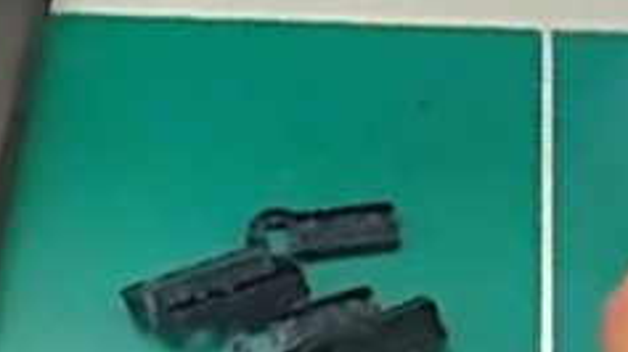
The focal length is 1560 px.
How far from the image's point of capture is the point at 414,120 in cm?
60.2

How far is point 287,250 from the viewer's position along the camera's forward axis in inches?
22.19

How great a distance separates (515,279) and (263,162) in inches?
4.07

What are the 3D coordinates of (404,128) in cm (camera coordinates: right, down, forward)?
(3.4, -1.8, 59.9)

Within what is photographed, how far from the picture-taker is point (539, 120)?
597 millimetres

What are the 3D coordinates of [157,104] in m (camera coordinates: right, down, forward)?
(-0.060, -0.027, 0.595)

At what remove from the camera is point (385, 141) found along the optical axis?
1.957 ft

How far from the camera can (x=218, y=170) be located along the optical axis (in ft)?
1.914

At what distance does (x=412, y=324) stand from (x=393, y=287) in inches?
0.72

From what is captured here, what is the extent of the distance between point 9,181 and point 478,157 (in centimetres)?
17.5

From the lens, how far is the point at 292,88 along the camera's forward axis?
0.607 m

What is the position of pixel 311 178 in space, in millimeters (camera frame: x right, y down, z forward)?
(-1, 1, 583)

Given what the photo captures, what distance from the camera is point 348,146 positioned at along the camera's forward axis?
594 millimetres

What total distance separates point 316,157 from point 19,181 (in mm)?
112

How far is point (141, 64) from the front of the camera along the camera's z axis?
60.7 centimetres

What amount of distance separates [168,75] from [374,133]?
83mm

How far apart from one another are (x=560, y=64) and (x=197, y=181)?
15.4cm

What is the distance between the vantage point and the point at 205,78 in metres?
0.607
